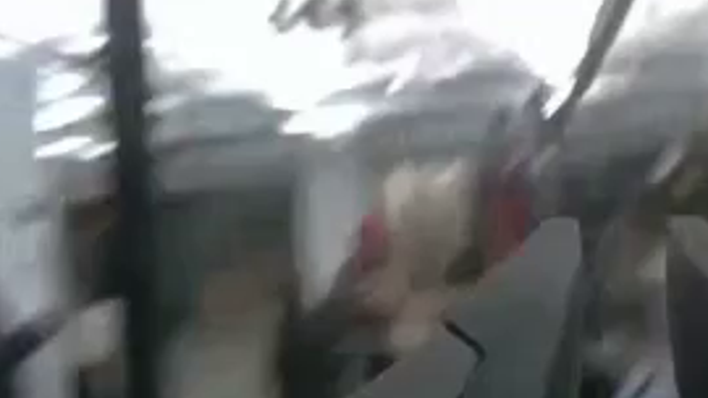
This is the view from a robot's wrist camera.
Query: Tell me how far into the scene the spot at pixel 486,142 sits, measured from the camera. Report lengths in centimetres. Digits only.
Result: 371.8
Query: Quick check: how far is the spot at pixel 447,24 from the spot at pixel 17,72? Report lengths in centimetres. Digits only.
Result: 189.1
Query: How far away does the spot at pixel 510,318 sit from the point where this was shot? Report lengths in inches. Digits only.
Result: 3.0
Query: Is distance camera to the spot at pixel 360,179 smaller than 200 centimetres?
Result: No.
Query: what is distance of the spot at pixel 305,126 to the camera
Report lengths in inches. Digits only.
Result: 155.5
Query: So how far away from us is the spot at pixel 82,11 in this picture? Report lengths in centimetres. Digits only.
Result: 388.7
